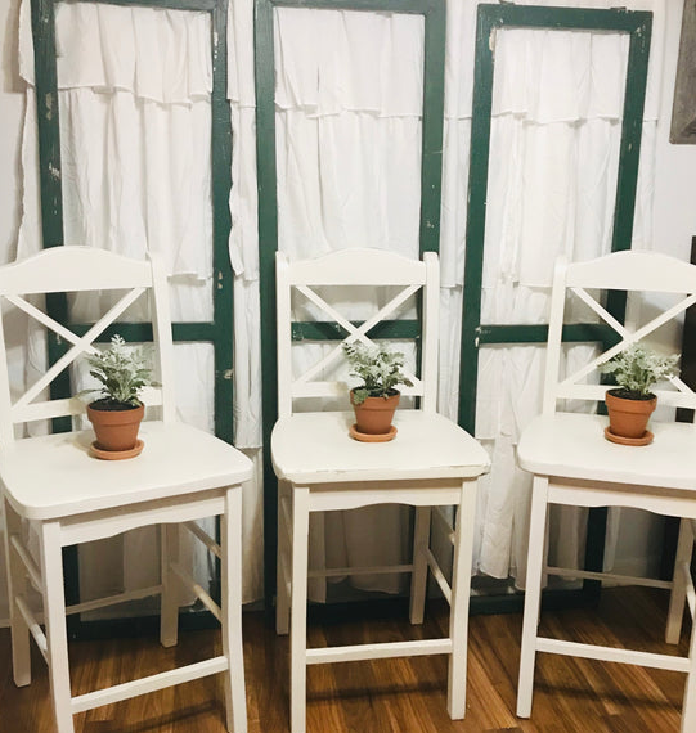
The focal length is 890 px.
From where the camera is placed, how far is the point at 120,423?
1997 millimetres

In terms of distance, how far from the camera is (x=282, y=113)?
2.31m

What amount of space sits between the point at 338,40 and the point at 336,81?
102 millimetres

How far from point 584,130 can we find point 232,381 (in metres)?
1.18

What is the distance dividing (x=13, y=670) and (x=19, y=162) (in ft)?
4.27

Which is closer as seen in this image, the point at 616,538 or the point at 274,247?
the point at 274,247

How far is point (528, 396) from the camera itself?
2.58 metres

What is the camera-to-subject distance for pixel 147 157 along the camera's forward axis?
2.25 m

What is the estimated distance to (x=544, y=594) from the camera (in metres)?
2.67

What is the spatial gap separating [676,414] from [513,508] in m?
0.61

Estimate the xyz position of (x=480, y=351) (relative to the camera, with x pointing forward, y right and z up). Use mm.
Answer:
(2524, 376, 42)

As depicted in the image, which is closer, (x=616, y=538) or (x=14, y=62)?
(x=14, y=62)

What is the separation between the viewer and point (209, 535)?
2.44m

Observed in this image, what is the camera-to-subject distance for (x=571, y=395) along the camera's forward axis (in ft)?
7.97

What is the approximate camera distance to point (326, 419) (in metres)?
2.34

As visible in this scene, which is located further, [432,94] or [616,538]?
[616,538]

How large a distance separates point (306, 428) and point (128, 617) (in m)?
0.81

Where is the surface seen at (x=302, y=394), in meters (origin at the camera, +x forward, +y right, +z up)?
(2.37, -0.12, -0.07)

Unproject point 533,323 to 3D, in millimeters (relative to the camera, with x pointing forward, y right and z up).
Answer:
(2535, 527, 122)

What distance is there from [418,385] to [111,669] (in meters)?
1.12

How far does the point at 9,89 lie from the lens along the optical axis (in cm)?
223
